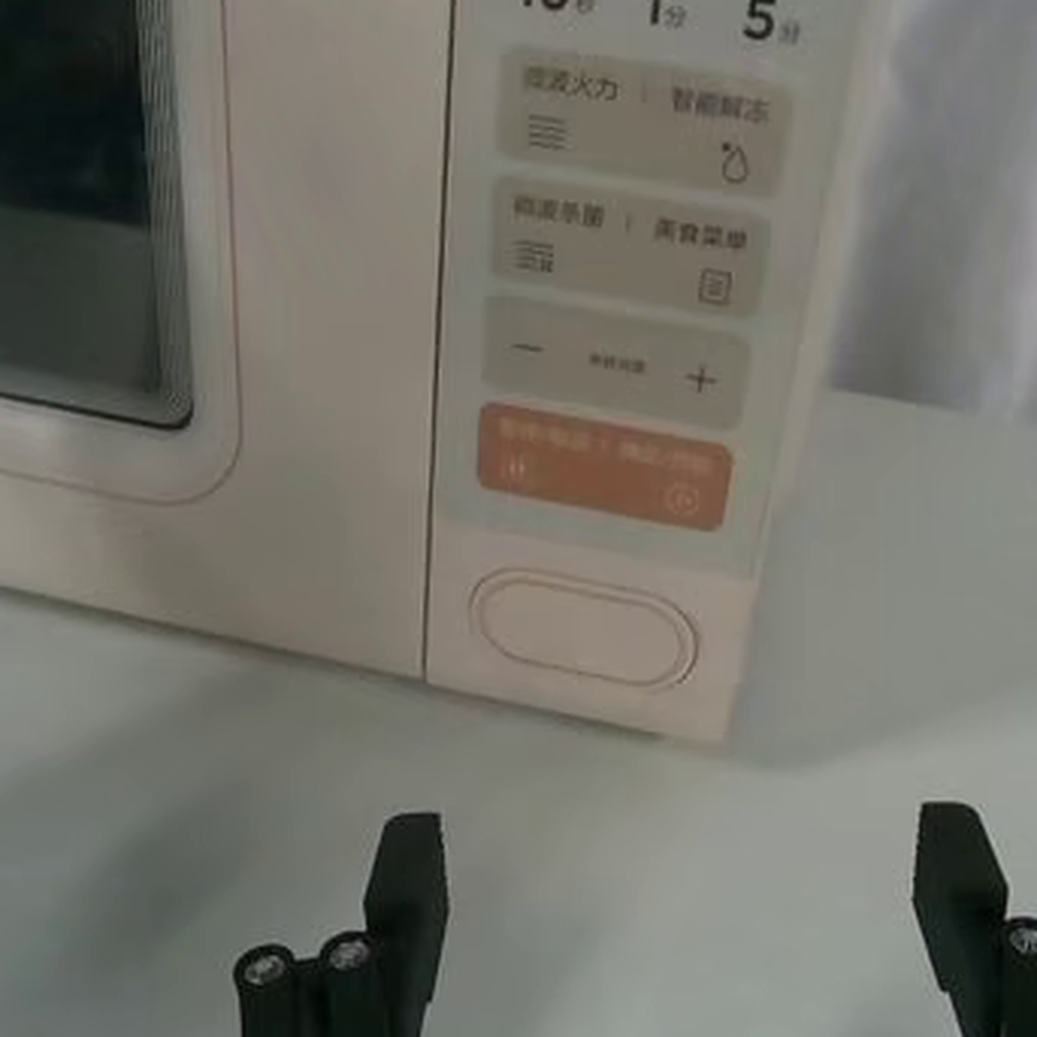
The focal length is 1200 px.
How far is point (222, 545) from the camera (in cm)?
31.1
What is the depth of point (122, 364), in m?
0.297
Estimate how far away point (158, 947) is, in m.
0.254
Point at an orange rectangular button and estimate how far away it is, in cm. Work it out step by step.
Location: (600, 473)
Opposite edges: (478, 443), (725, 489)
Apparent size = √((725 - 478)² + (489 - 443)²) = 251 px
Physical size ≈ 5.8 cm
Depth = focal length × physical size / apparent size = 1200 × 5.8 / 251 = 27.7 cm
